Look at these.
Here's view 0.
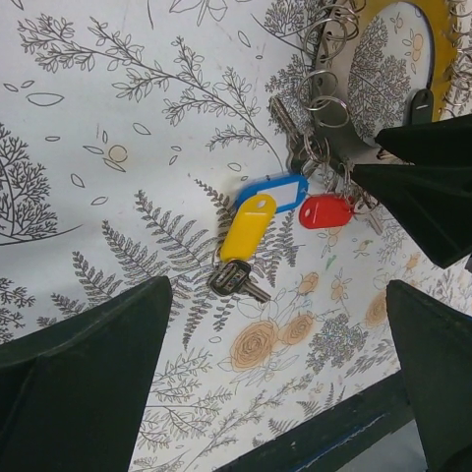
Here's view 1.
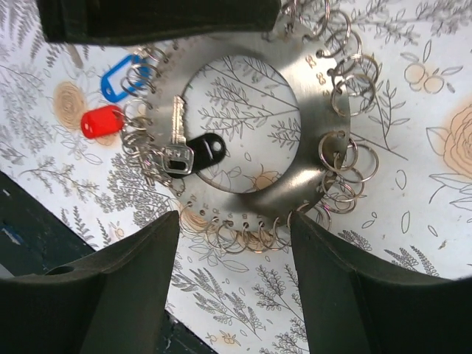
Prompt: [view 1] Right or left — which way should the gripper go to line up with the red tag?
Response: left

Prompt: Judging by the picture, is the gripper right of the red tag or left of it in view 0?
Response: left

